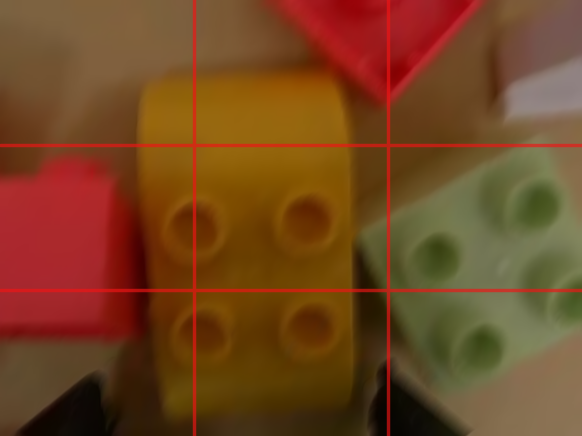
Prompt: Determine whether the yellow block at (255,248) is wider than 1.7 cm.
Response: yes

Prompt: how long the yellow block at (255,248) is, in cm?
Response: Best guess, 5.7 cm.

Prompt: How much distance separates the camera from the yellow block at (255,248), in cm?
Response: Looks like 7.4 cm.

